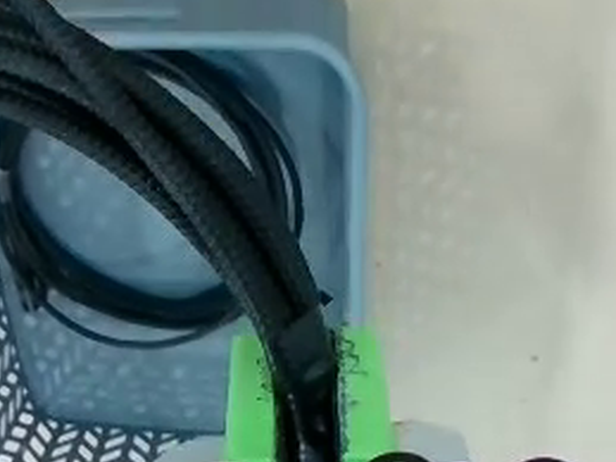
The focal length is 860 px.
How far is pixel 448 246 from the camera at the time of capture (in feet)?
1.50

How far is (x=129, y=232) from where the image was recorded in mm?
461

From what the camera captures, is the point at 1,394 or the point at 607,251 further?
the point at 1,394

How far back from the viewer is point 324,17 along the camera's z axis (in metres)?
0.32

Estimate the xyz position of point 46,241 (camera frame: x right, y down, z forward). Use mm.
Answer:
(-146, 8, 465)

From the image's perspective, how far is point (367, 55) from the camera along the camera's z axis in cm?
40.5

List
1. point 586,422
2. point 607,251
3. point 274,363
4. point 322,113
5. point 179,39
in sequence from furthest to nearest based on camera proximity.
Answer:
point 586,422
point 607,251
point 322,113
point 179,39
point 274,363

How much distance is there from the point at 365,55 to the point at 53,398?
0.963 ft

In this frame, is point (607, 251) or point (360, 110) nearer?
point (360, 110)

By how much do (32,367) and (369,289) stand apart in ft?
0.71

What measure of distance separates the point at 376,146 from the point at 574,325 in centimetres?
16.1

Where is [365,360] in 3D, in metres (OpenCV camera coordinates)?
(0.009, 0.021, 0.139)

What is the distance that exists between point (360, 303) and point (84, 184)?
0.19m

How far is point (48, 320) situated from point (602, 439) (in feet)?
1.16

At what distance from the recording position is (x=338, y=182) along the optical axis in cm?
43.2

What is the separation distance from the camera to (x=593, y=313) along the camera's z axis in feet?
1.55

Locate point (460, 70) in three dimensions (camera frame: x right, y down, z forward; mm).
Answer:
(74, -77, 406)

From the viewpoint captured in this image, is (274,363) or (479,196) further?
(479,196)

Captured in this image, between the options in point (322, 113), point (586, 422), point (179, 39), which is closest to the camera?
point (179, 39)

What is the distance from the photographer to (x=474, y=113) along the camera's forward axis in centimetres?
41.7

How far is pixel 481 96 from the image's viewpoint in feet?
1.35

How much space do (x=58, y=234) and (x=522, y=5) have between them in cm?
27.5

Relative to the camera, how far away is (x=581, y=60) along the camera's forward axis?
40.0 cm
